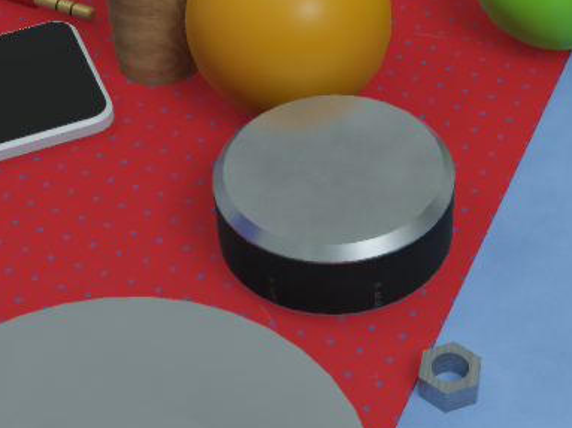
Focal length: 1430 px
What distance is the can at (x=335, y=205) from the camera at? ~19.1 in
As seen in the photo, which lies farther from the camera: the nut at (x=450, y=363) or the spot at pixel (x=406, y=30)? the spot at pixel (x=406, y=30)
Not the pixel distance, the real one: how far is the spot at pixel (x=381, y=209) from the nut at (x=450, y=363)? ~2.2 in
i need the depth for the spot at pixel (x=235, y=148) ~20.0 in
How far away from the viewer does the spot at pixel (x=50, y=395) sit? ~18.4 in
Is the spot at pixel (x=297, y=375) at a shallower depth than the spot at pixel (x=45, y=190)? yes
